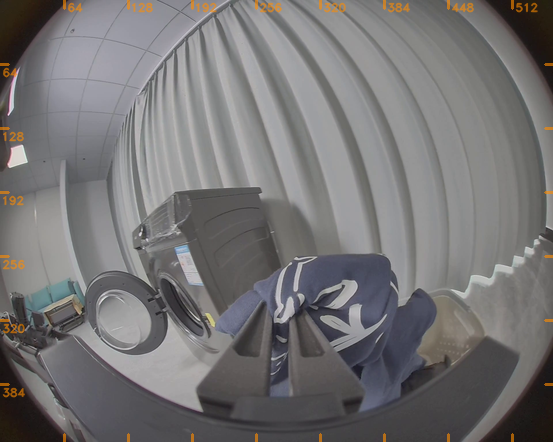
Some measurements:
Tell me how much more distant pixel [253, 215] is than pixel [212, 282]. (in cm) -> about 23.2 centimetres
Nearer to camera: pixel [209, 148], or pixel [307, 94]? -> pixel [307, 94]
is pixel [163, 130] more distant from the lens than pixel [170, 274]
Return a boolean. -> true
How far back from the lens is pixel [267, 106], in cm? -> about 68.1 centimetres
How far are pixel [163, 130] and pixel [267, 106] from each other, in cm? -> about 107.6 centimetres
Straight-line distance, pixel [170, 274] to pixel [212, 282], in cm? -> about 21.7 centimetres
